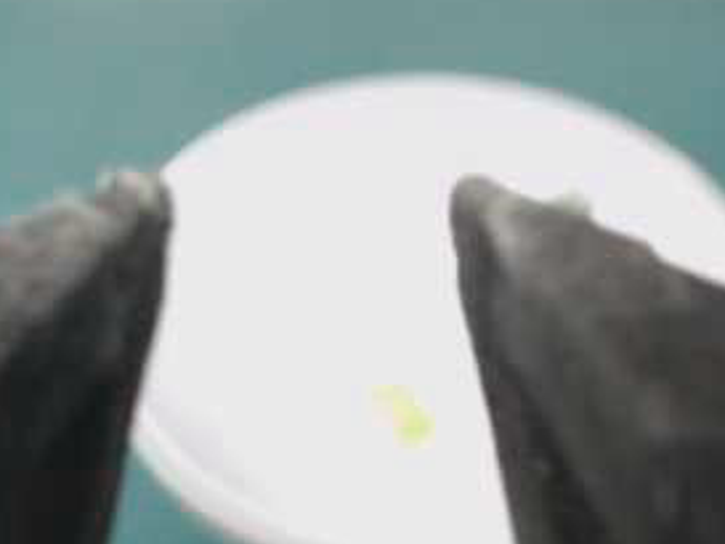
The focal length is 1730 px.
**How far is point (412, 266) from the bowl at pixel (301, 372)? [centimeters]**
They're about 4.8 centimeters apart.

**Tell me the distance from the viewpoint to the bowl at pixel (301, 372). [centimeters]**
Maybe 43.1 centimeters.

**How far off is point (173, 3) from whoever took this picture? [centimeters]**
That's 57.9 centimeters.

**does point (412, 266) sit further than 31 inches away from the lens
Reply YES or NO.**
NO

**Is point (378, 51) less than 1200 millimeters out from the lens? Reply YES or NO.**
YES

